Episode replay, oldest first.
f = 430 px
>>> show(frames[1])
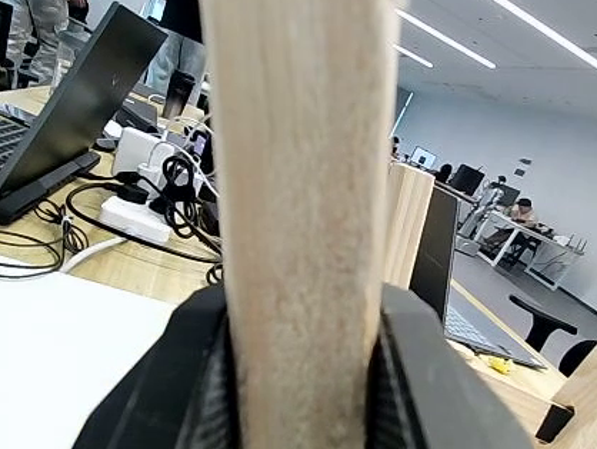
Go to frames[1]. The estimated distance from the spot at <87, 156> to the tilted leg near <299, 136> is 776 millimetres.
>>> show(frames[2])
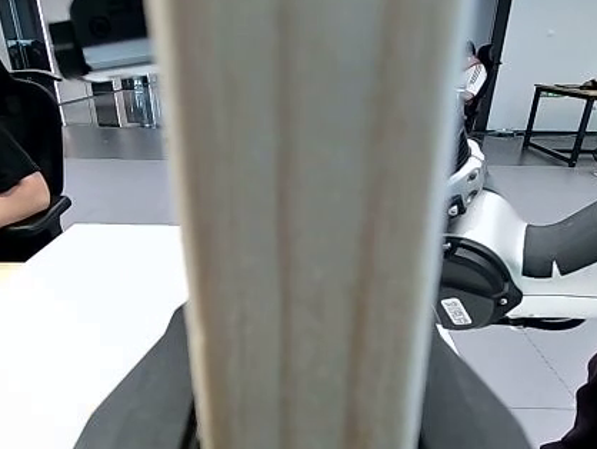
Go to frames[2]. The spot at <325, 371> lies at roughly 50 millimetres from the camera.
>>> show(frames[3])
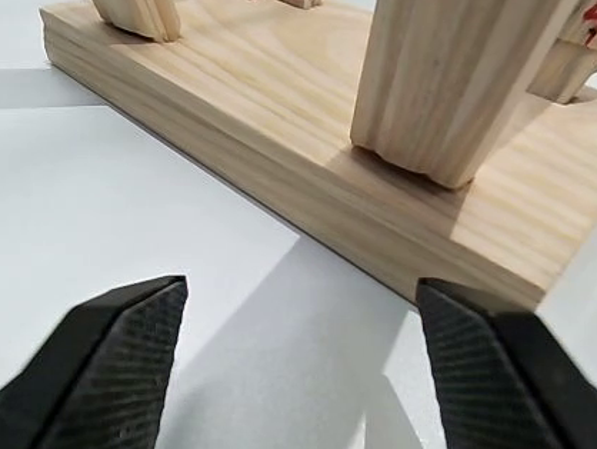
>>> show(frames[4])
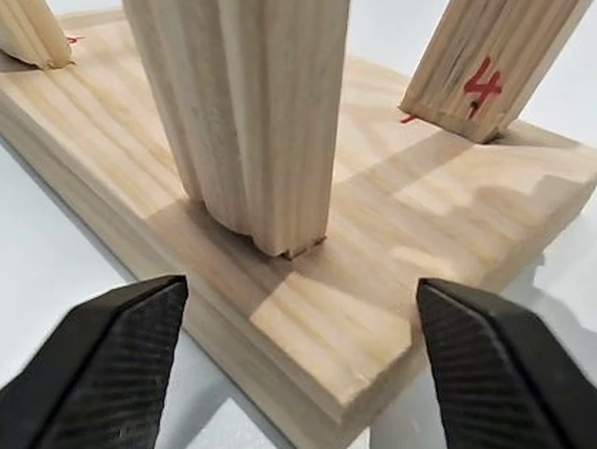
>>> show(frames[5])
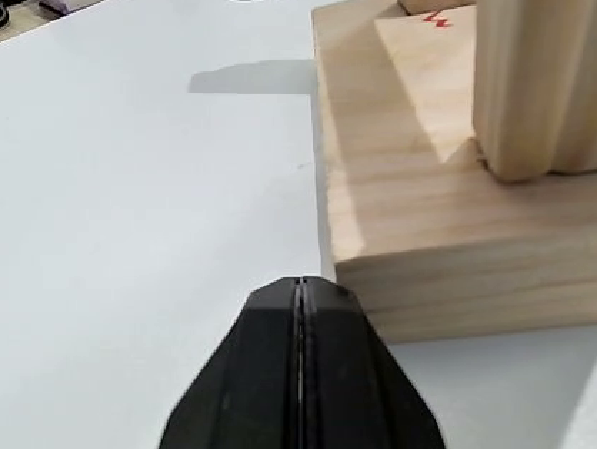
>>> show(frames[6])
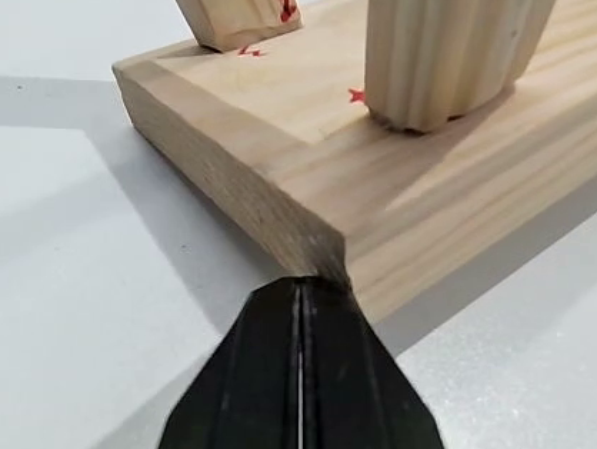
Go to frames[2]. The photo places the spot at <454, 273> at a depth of 261 millimetres.
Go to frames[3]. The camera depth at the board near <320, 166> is 140 millimetres.
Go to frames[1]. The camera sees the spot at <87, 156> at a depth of 748 millimetres.
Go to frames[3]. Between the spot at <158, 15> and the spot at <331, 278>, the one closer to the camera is the spot at <331, 278>.
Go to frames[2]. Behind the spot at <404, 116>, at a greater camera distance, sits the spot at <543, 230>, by 236 millimetres.
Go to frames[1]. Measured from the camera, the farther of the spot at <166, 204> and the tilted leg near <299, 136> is the spot at <166, 204>.
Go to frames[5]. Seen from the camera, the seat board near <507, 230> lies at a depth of 98 millimetres.
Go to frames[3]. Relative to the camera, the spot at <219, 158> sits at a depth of 175 millimetres.
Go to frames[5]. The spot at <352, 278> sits 90 millimetres from the camera.
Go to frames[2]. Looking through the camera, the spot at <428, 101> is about 42 millimetres away.
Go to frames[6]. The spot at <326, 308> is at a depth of 78 millimetres.
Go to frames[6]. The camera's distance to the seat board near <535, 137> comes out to 105 millimetres.
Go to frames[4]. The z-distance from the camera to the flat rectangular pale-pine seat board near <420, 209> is 134 millimetres.
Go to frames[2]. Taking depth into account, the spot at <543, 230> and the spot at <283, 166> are 284 millimetres apart.
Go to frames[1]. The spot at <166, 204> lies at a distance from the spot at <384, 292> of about 568 millimetres.
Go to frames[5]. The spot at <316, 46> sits 180 millimetres from the camera.
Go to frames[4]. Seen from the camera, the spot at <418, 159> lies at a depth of 160 millimetres.
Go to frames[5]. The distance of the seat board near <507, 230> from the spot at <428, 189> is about 20 millimetres.
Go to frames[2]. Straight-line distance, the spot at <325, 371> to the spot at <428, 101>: 31 millimetres.
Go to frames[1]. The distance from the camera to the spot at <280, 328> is 66 millimetres.
